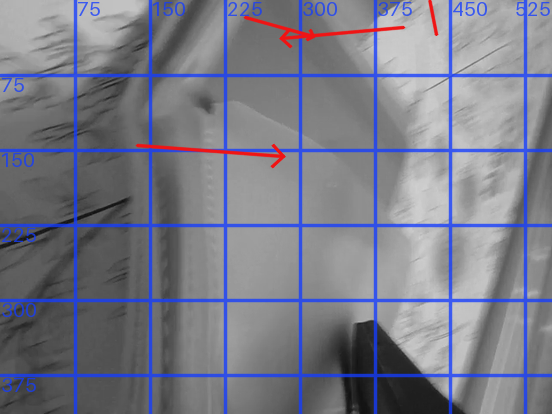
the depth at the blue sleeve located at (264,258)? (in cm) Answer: 8.9 centimeters
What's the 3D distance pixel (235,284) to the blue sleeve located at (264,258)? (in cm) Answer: 1.0 centimeters
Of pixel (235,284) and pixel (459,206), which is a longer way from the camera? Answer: pixel (459,206)
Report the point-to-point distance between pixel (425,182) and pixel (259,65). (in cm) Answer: 10.9 centimeters
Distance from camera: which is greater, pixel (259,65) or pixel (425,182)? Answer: pixel (425,182)
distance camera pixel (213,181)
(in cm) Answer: 8.3 centimeters
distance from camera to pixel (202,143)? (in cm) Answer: 8.5 centimeters
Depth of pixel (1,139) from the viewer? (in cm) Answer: 7.8 centimeters
